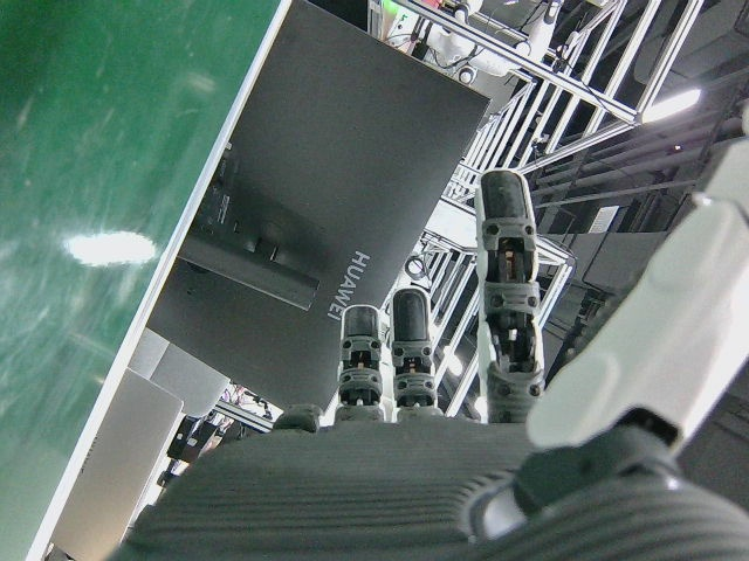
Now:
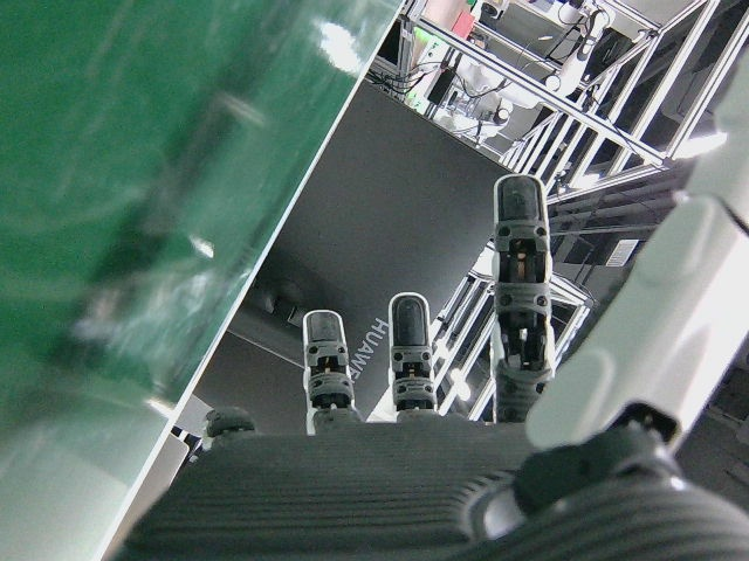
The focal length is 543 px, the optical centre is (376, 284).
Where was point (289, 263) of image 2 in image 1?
[271, 205]
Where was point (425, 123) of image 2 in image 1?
[392, 50]
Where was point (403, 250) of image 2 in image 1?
[380, 181]
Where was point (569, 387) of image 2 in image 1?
on the gripper
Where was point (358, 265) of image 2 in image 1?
[338, 201]
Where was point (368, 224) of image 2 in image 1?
[344, 158]
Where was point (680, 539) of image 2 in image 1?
on the gripper
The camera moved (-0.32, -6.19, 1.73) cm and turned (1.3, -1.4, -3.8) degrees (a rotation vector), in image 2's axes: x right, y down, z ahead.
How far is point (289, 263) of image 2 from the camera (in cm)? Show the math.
Same point in image 1: (271, 205)
Lens distortion: small
Without the rotation = (271, 205) rotated by (-1.3, 1.4, 3.8) degrees = (290, 212)
Parallax in y = 212 - 263 = -51 px
Pixels from centre = 212 - 284 = -72 px
Depth = (focal length * move down - pixels from centre * move ahead) / parallax = (543 * (-6.19) - (-72) * 1.73) / (-51) = (-3361.17 - (-124.56)) / (-51) = -3236.61 / (-51) = 63.5 cm
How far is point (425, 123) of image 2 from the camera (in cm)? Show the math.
Same point in image 1: (392, 50)
Lens distortion: small
Without the rotation = (392, 50) rotated by (-1.3, 1.4, 3.8) degrees = (420, 66)
Parallax in y = 66 - 123 = -57 px
Pixels from centre = 66 - 284 = -218 px
Depth = (focal length * move down - pixels from centre * move ahead) / parallax = (543 * (-6.19) - (-218) * 1.73) / (-57) = (-3361.17 - (-377.14)) / (-57) = -2984.03 / (-57) = 52.4 cm
